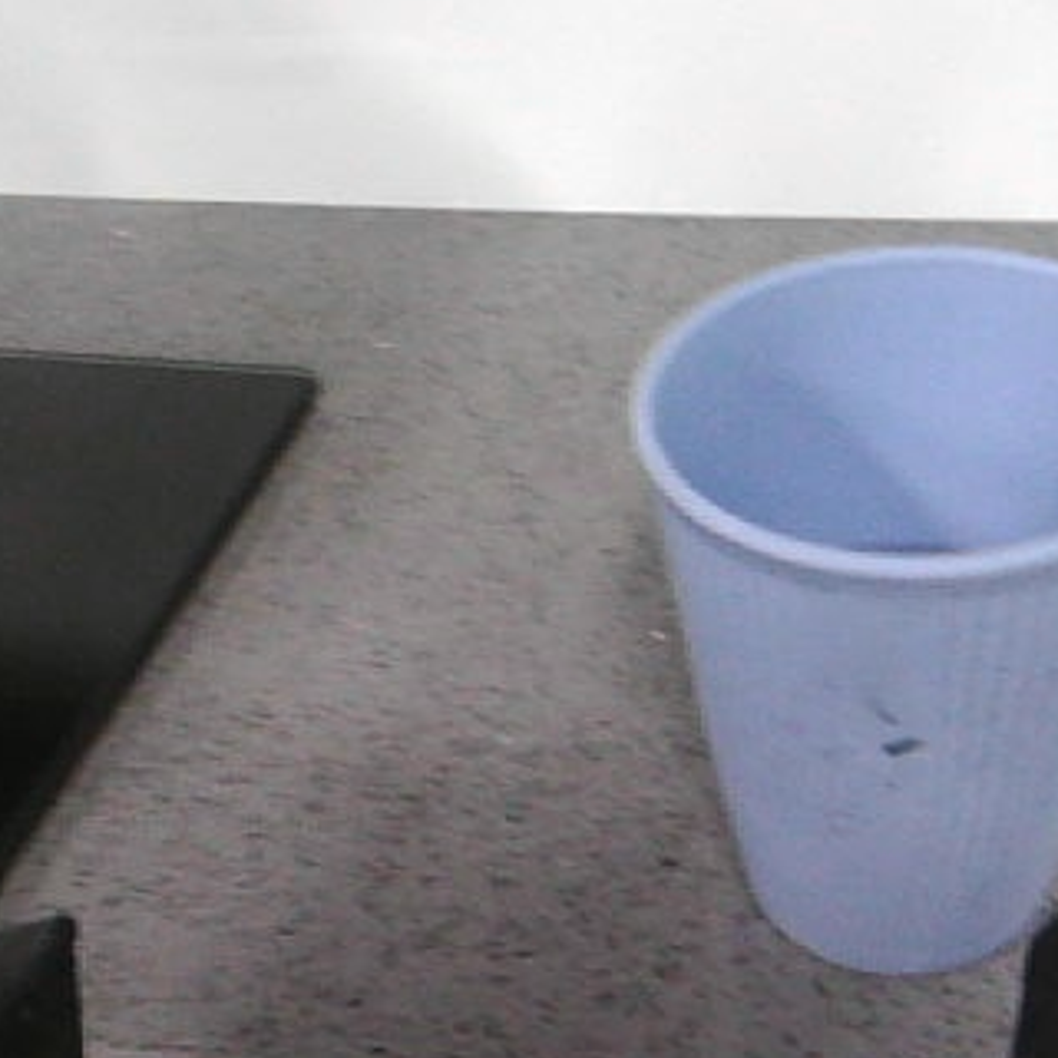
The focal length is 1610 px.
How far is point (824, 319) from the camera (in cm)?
26.7
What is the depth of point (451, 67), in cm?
49.3
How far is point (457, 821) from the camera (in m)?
0.329
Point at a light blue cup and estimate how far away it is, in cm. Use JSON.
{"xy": [930, 461], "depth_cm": 26.7}
